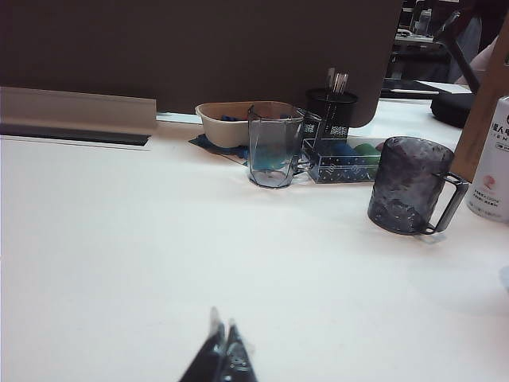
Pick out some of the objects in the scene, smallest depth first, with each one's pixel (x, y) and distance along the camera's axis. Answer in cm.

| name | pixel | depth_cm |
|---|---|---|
| dark gray plastic mug | [411, 175] | 40.0 |
| dark gray plastic mug | [275, 130] | 47.1 |
| beige bowl | [224, 134] | 57.2 |
| blue cloth | [241, 152] | 59.0 |
| black mesh pen holder | [336, 111] | 60.4 |
| black desk lamp | [453, 109] | 83.6 |

